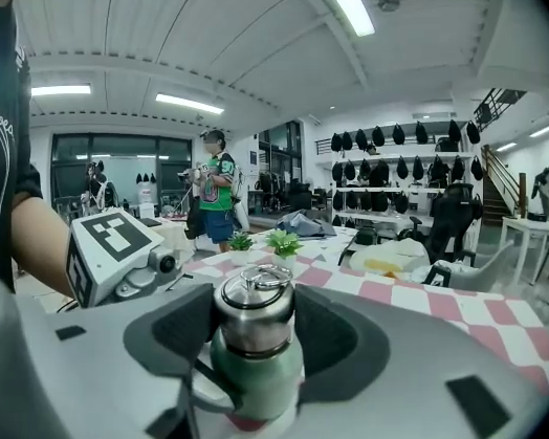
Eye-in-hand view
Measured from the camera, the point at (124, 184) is 2.66 m away.
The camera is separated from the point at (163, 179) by 3.37 m.
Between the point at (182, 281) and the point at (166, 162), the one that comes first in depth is the point at (182, 281).
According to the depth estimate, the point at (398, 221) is 1.71 m from the camera.
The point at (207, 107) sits 2.11 m from the camera.
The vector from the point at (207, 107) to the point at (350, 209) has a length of 2.79 m.
